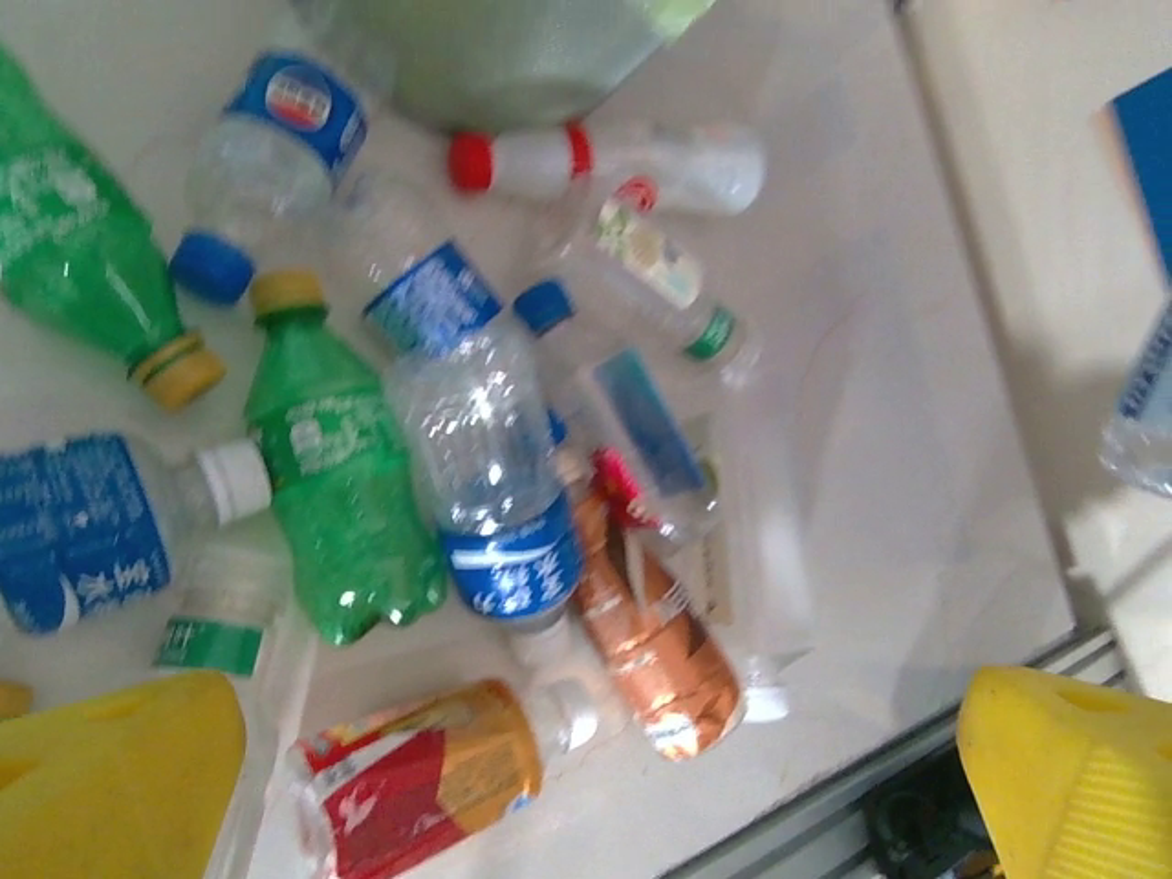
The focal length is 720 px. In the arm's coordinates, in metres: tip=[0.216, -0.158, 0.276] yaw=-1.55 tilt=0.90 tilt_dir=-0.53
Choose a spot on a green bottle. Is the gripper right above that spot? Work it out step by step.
Green bottle: at (368, 559)
Going straight down, the gripper lands at: (265, 672)
Gap right in the image ≈ 0.028 m
Gap up in the image ≈ 0.043 m
Image right, in the arm's axes = (cos(yaw), sin(yaw)) = (cos(-1.55), sin(-1.55)) = (0.021, -1.000)
Image up, in the arm's axes = (-sin(yaw), cos(yaw)) = (1.000, 0.021)
Move = gap right × image right + gap up × image up = 0.028 × (0.021, -1.000) + 0.043 × (1.000, 0.021) = (0.044, -0.027) m
Goal = tip + move = (0.216, -0.158) + (0.044, -0.027) = (0.260, -0.185) m
Distance to move = √(0.044² + (-0.027)²) = 0.052 m
Lined up (within 0.02 m)? 0.052 ≥ 0.02, so no
